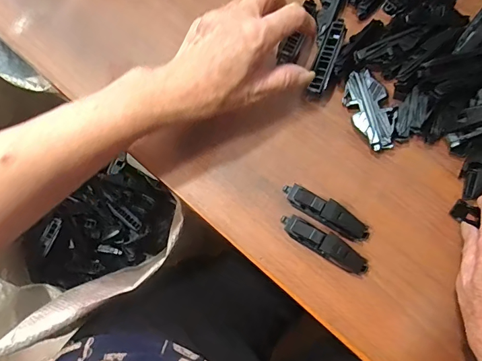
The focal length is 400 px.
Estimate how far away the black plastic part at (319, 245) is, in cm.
34.1
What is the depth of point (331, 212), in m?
0.339
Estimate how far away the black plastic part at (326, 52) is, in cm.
38.0
